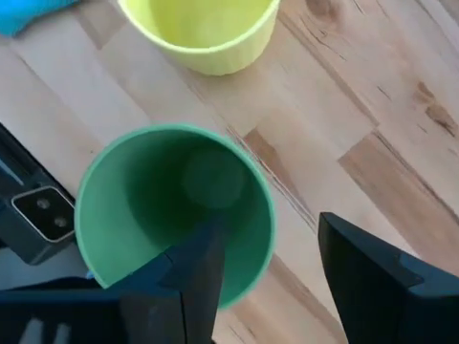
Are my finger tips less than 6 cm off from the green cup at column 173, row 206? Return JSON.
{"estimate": false}

